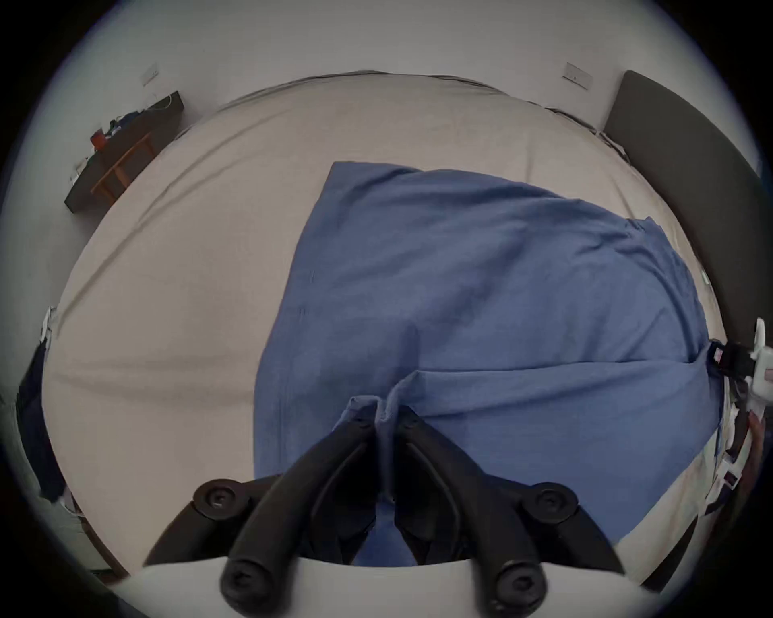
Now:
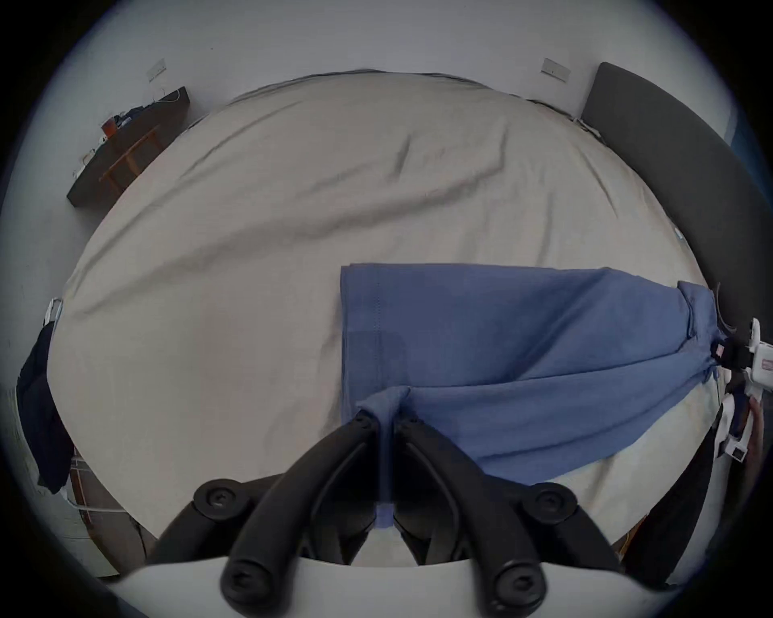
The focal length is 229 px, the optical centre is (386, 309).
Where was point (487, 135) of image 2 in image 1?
[503, 165]
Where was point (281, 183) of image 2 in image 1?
[200, 272]
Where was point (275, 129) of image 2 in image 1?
[231, 159]
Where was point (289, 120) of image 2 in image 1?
[251, 145]
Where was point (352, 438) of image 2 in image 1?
on the gripper
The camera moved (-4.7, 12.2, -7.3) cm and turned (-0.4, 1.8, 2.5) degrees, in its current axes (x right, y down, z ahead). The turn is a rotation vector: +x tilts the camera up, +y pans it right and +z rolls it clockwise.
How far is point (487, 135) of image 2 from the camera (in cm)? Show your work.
Match in image 1: (503, 165)
Lens distortion: too large to triangulate
Depth by eye: about 31.2 cm
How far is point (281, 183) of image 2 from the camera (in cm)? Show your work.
Match in image 1: (200, 272)
Lens distortion: too large to triangulate
Depth by eye: about 22.5 cm
